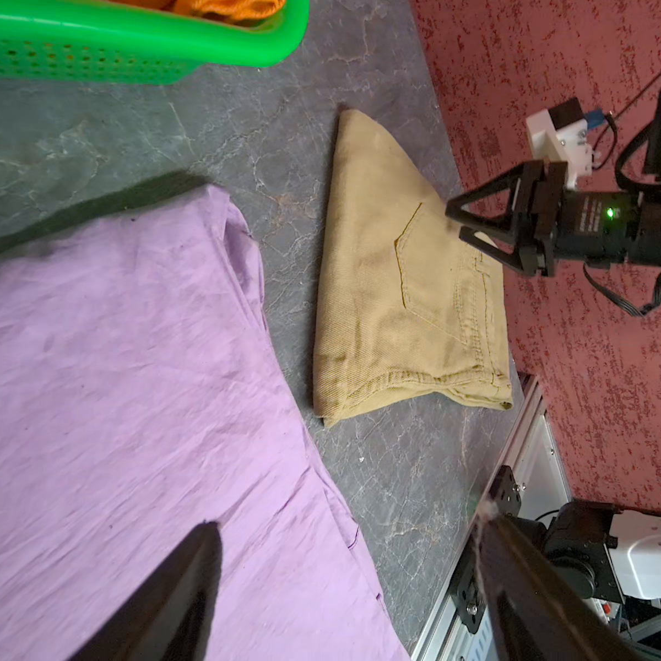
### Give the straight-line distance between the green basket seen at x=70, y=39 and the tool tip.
18.5 centimetres.

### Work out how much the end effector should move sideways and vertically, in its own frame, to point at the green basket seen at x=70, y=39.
Left 10.3 centimetres / up 11.5 centimetres.

